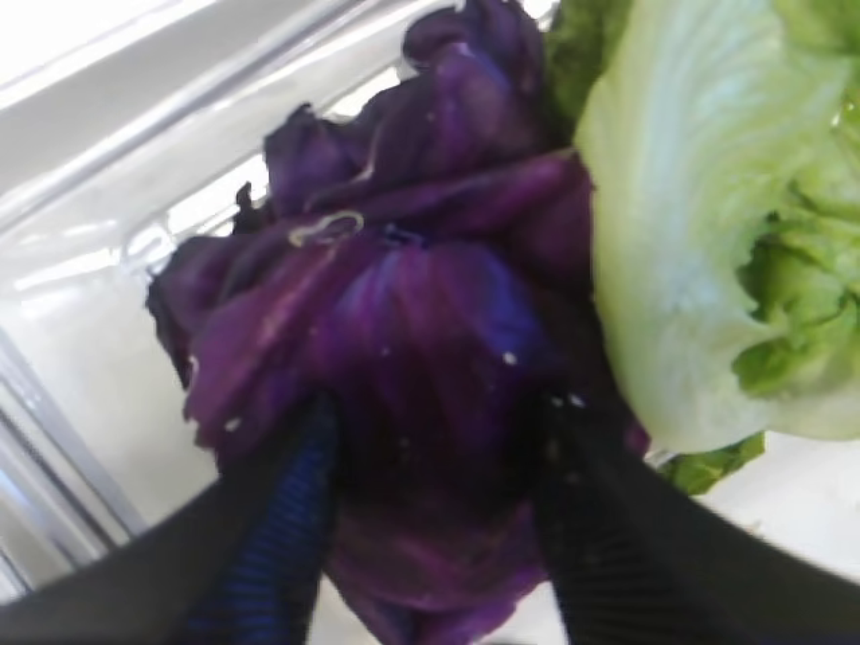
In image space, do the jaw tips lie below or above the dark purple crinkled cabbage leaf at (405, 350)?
Below.
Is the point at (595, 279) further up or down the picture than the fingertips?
Up.
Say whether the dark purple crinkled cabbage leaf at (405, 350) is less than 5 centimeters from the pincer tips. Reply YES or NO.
YES.
